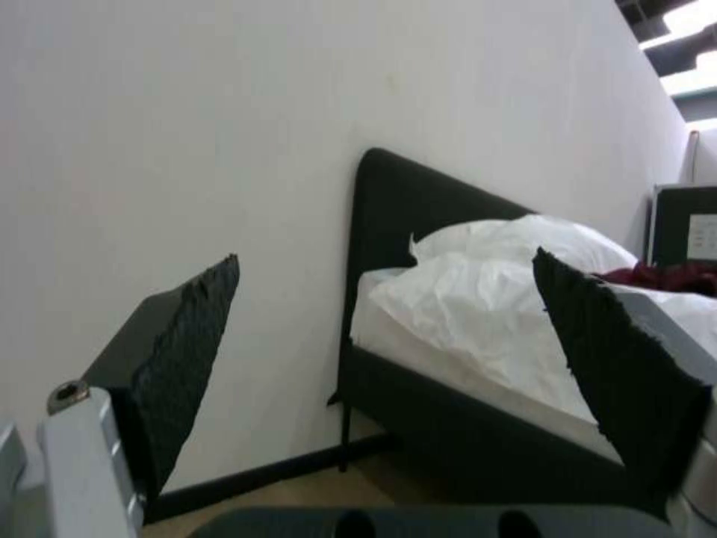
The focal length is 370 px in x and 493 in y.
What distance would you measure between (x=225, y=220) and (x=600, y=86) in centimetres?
274.1

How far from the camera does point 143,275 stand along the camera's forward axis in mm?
890

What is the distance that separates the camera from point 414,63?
4.614 ft

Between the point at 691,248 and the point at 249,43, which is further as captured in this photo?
the point at 691,248

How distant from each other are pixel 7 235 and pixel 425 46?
1351 mm

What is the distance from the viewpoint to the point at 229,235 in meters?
1.016

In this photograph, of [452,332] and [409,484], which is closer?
[452,332]

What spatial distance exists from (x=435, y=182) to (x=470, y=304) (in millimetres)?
643

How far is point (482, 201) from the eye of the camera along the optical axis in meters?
1.639

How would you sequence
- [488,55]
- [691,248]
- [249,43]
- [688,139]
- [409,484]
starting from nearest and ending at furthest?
[249,43], [409,484], [488,55], [691,248], [688,139]

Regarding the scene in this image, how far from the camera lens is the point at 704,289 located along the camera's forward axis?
74.7 cm

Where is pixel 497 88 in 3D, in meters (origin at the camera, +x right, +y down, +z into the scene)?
(0.673, -0.654, 1.744)

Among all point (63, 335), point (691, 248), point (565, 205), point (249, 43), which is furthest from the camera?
point (691, 248)

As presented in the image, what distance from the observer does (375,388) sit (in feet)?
3.751

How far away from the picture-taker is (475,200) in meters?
1.597

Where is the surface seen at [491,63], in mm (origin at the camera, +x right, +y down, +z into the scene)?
(624, -727, 1699)

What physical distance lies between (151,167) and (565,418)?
1.005 meters

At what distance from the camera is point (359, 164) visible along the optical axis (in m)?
1.277

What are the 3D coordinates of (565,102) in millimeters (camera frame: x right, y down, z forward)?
(1270, -766, 2212)

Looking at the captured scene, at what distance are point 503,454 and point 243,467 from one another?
2.425ft

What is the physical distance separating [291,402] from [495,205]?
1.157 meters

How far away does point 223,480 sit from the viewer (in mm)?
1043

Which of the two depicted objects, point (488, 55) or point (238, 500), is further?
point (488, 55)
